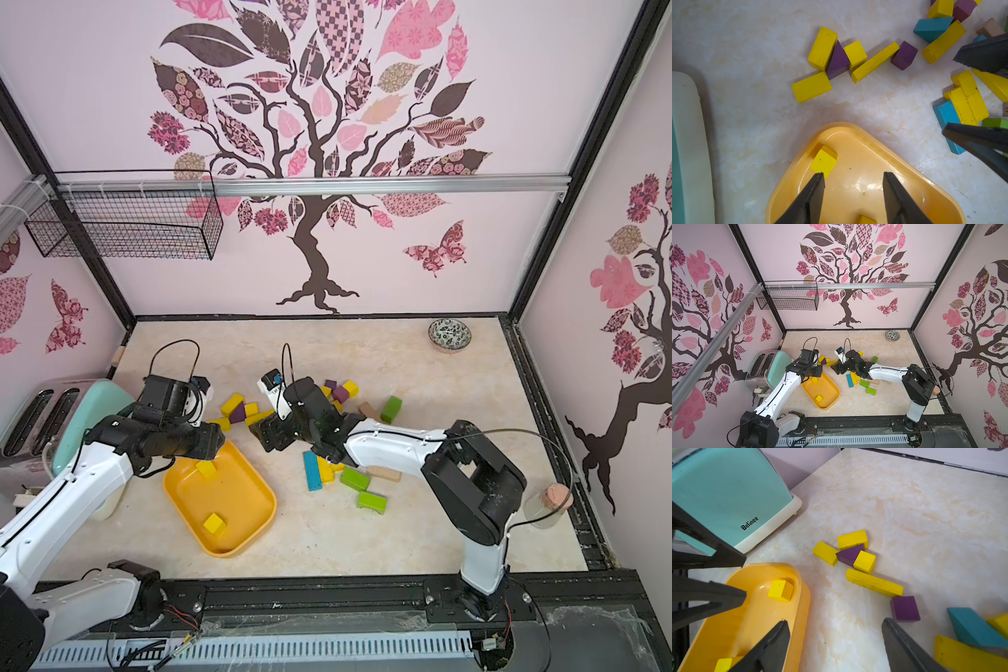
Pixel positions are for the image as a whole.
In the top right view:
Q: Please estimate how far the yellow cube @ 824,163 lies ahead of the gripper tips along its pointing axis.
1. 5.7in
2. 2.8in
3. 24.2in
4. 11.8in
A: 2
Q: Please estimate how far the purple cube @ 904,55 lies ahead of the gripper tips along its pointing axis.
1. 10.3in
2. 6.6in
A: 2
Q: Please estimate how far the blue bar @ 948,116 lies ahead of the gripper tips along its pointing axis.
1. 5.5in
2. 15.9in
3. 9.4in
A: 1
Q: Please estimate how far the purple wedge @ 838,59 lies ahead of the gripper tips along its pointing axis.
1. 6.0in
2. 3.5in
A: 1
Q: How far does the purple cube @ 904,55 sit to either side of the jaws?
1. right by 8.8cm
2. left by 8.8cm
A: 1
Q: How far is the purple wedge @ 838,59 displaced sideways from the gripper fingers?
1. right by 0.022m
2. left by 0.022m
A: 2
